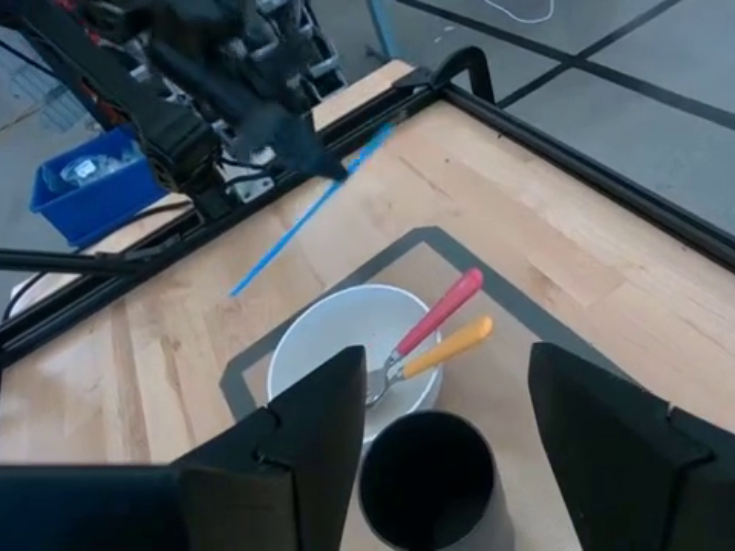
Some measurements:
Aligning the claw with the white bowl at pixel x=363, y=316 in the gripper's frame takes 4.4 cm left and 13.8 cm down.
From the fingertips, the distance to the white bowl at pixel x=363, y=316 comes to 35.2 cm.
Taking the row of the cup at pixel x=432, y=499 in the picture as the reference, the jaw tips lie above it.
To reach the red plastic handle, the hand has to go right.
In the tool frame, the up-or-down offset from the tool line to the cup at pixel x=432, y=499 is 20.5 cm down.
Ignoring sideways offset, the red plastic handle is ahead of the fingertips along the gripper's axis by 24.8 cm.
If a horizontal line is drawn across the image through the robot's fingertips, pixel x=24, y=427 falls below it.
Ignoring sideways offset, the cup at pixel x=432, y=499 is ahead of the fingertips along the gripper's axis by 16.9 cm.
